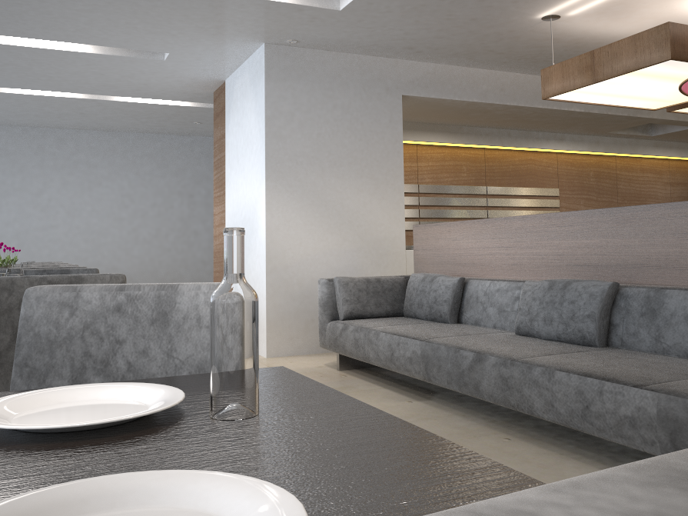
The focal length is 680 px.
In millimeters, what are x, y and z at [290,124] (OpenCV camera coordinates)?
(-431, -1078, 5456)

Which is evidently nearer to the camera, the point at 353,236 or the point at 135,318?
the point at 135,318

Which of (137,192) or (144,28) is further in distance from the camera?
(137,192)

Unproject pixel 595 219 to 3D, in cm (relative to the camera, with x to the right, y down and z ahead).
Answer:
(132, -20, 353)

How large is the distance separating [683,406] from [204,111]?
6.80 metres

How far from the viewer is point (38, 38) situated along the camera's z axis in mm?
5189

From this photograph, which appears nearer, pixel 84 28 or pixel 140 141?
pixel 84 28

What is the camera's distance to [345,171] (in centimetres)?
565

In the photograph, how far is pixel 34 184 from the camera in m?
8.85

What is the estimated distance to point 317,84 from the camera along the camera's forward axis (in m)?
5.55

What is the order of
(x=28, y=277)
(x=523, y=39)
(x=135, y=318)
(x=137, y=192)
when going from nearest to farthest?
(x=135, y=318) → (x=28, y=277) → (x=523, y=39) → (x=137, y=192)

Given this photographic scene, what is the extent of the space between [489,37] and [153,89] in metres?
3.50

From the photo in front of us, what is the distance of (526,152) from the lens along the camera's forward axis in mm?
8004

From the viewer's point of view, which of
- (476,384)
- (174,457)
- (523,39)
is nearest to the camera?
(174,457)

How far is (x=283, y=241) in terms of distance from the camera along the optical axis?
5434mm

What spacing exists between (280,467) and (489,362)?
2.61 metres

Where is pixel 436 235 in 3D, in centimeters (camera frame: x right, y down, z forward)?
(68, -16, 499)

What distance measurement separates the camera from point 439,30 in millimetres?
5091

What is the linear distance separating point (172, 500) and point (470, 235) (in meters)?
4.23

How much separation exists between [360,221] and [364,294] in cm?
107

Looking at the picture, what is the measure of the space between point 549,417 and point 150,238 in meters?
7.61

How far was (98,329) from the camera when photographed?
1.09 metres

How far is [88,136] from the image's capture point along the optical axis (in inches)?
358
